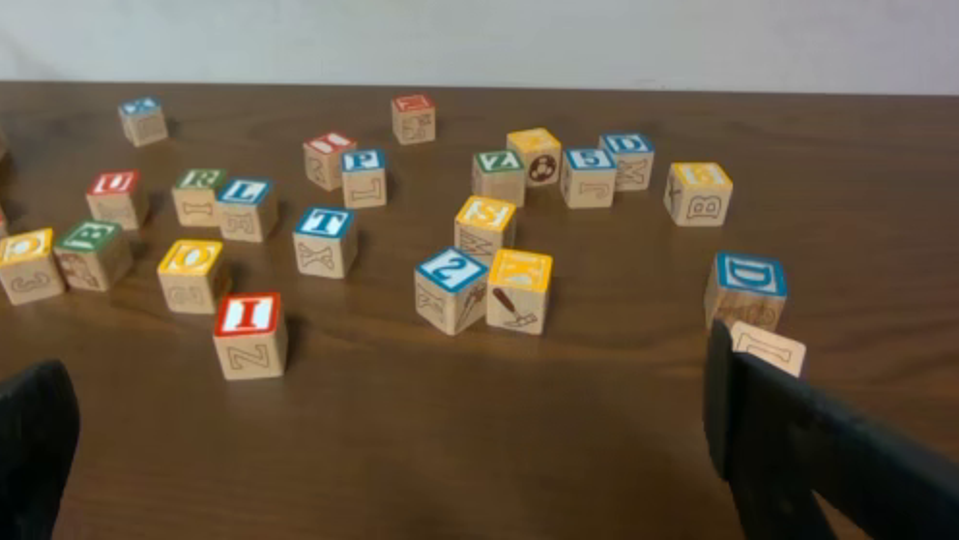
1. Was the camera aimed too far left to have the wooden cube at (248, 337) centred?
no
2. Camera's-eye view: which sideways move, right or left, would carry the gripper clear of the wooden cube at (248, 337)?
right
